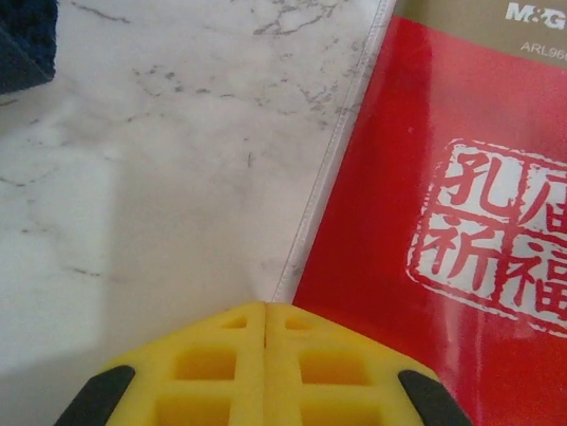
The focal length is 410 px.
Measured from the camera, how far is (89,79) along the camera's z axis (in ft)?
0.225

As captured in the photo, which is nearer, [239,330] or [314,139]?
[239,330]

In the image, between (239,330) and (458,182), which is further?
(458,182)

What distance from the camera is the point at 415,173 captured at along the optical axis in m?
0.102

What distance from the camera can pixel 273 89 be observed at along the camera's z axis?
0.302 ft

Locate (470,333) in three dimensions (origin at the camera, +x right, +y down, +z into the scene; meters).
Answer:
(0.041, 0.026, 0.093)

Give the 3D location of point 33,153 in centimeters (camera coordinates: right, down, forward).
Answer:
(-4.1, -1.0, 6.5)

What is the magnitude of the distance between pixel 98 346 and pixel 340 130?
0.239 feet

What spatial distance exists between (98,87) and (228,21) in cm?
3.1

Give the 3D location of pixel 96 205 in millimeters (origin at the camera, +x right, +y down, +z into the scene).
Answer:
(-33, -1, 71)

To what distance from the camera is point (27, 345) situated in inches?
2.64

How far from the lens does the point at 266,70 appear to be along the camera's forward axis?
9.0 centimetres

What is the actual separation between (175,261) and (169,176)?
0.056ft

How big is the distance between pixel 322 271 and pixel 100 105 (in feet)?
0.195

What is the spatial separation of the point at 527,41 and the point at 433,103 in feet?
0.107

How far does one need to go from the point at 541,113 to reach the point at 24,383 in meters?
0.127

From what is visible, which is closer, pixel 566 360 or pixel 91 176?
pixel 91 176

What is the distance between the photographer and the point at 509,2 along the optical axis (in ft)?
0.371

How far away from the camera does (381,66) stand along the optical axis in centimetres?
11.0

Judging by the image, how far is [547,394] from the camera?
3.57 inches

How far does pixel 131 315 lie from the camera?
0.253ft
